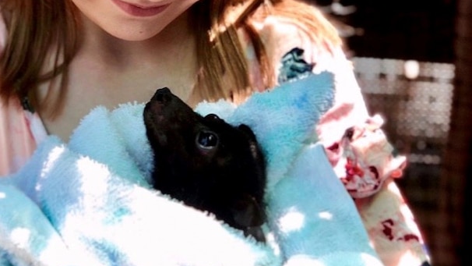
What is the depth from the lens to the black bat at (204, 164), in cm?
57.5
